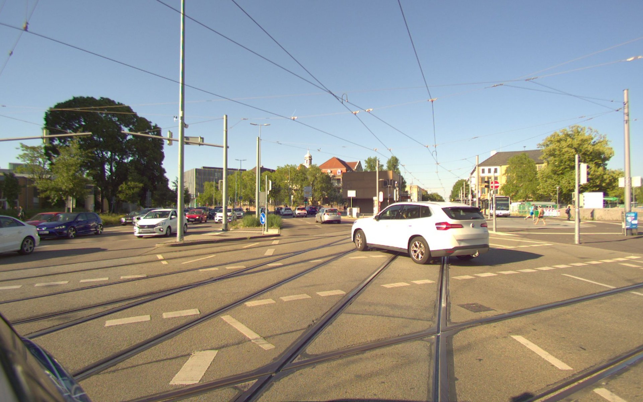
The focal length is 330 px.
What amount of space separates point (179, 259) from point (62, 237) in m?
12.3

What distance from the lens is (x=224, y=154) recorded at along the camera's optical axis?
2133 cm

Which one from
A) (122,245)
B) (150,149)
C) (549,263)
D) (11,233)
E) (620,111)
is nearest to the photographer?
(549,263)

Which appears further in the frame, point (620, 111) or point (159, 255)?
point (620, 111)

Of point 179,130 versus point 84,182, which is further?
point 84,182

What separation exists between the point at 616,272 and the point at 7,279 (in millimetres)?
14040

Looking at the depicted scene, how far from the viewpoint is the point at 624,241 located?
55.0 ft

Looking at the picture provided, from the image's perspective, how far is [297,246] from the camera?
1414 centimetres

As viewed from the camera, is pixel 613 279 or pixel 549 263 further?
pixel 549 263

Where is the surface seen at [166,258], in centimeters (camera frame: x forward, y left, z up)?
(1056, 474, -179)

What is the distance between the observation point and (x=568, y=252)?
11.7 meters

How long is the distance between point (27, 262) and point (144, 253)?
10.5 feet

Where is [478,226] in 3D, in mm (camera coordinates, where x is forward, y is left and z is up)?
(7784, -3769, -613)

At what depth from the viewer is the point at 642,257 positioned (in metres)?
10.5

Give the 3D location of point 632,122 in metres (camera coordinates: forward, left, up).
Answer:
(17.93, -16.96, 4.05)

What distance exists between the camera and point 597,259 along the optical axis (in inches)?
399

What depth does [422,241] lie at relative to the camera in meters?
8.69

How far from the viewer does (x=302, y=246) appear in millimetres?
14049

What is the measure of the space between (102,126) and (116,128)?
197 cm

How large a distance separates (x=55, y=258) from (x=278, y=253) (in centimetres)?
735

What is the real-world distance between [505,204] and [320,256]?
4522 centimetres

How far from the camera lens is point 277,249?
12.9 metres

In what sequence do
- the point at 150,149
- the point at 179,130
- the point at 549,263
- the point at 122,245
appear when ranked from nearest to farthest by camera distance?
the point at 549,263 < the point at 179,130 < the point at 122,245 < the point at 150,149
